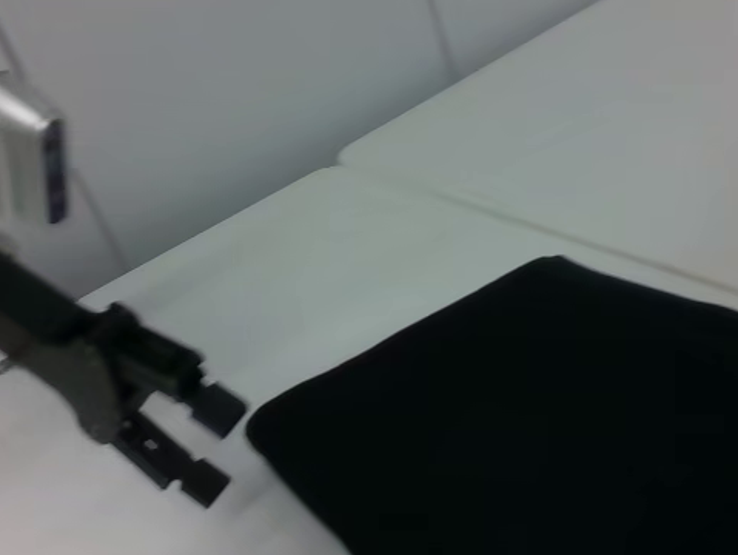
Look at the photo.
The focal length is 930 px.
distance camera to pixel column 211, row 332: 66.3 centimetres
pixel column 136, row 134 to pixel column 291, row 350 depth separation: 22.4 centimetres
farther target (pixel column 550, row 65, pixel column 273, row 503): pixel column 550, row 65
pixel column 475, row 130 distance to camera: 82.6 centimetres
